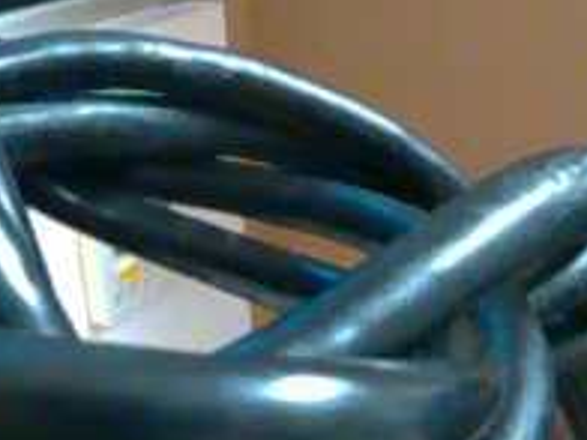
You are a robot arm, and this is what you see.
(1) Camera-wise, the point at (468, 67) or the point at (372, 196), which is closer? Answer in a sentence.
Solution: Between the point at (468, 67) and the point at (372, 196), the one more in the foreground is the point at (372, 196).
(2) How far does the point at (163, 217) sit from the point at (4, 82)? Answer in a sentence.
Solution: The point at (4, 82) and the point at (163, 217) are 2.4 cm apart.
(3) Length of the straight line joining the point at (348, 429) and the point at (372, 196)? Answer in a sentence.
Solution: distance from the point at (348, 429) to the point at (372, 196) is roughly 5.1 cm
(4) Report the depth value at the point at (348, 429). Tell me briefly.
Solution: The point at (348, 429) is at a depth of 6.2 cm.
